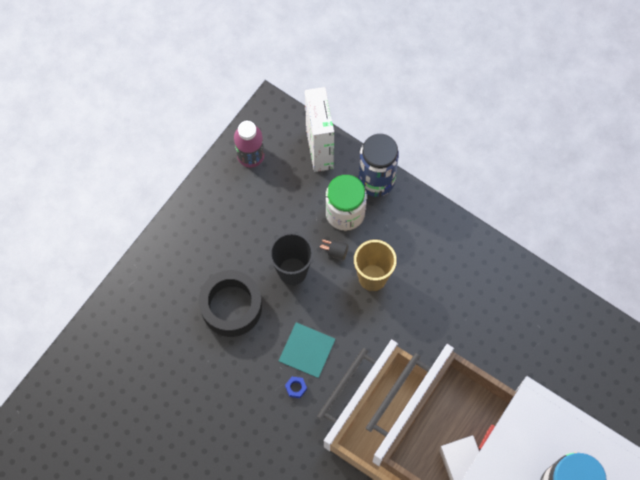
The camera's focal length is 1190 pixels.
[INFO] measured depth of the charger: 2.1 m
[INFO] the nut camera depth: 2.0 m
